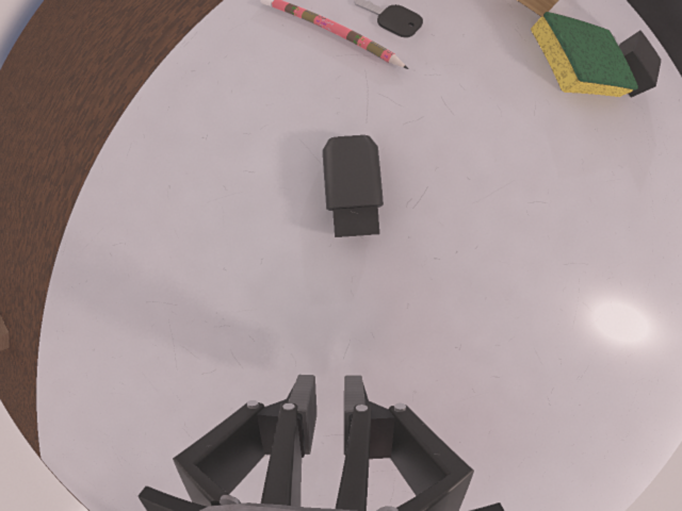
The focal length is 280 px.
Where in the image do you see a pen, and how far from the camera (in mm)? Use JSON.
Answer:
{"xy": [337, 30], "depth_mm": 135}

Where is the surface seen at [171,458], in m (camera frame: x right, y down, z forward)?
(-0.153, 0.183, 0.171)

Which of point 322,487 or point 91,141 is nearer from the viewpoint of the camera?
point 322,487

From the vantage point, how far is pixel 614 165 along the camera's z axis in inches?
5.51

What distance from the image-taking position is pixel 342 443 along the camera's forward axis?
162mm

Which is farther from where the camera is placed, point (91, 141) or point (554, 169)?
point (91, 141)

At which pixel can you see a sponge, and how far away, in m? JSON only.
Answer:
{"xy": [577, 63], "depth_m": 0.109}

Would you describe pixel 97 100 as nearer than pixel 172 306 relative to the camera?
No

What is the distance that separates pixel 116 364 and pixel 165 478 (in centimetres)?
13.3

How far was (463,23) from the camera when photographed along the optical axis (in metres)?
0.137

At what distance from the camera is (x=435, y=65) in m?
0.141

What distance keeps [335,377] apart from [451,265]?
95 mm

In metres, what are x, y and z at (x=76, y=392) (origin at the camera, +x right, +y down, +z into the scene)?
(-0.277, 0.143, 0.171)

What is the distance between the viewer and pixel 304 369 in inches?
6.23

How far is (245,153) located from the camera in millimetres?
149

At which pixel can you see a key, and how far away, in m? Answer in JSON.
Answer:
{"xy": [394, 18], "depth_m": 0.136}

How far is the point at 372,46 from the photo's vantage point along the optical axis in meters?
0.135

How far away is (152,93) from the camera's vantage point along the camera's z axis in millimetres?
147

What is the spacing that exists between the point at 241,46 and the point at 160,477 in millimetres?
385

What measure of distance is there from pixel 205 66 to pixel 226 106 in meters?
0.043

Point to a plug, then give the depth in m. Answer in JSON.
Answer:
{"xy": [353, 184], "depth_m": 0.133}
